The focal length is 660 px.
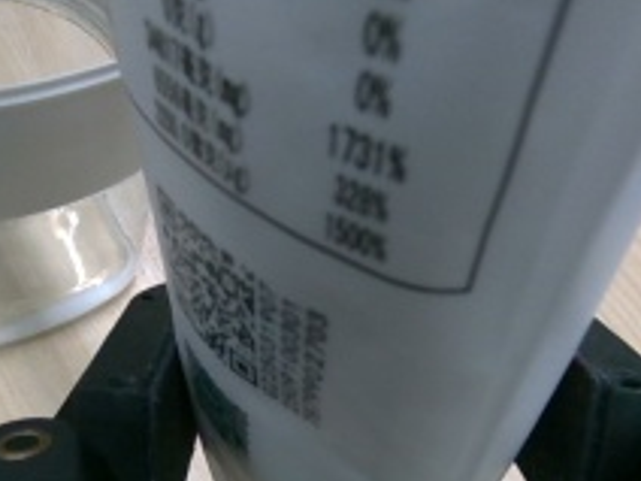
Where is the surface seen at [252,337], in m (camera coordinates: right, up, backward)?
(-0.007, -0.009, -0.063)

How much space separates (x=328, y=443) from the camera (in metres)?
0.067

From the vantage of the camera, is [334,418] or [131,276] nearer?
[334,418]

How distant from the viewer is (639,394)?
7.2 cm

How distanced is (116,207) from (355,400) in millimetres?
185

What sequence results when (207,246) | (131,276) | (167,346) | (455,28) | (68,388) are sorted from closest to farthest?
(455,28)
(207,246)
(167,346)
(68,388)
(131,276)

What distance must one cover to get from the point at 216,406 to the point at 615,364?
4.7 cm

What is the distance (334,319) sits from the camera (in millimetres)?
56

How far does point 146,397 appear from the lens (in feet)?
0.230

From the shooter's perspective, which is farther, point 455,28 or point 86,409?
point 86,409

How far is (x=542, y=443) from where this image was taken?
3.38 inches

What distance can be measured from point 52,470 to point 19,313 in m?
0.152

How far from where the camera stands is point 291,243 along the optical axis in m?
0.053

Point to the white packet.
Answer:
(376, 152)

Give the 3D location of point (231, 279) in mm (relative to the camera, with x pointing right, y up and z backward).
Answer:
(-8, -4, -60)

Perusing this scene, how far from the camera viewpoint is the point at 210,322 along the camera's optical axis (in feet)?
0.219

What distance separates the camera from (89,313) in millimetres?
205
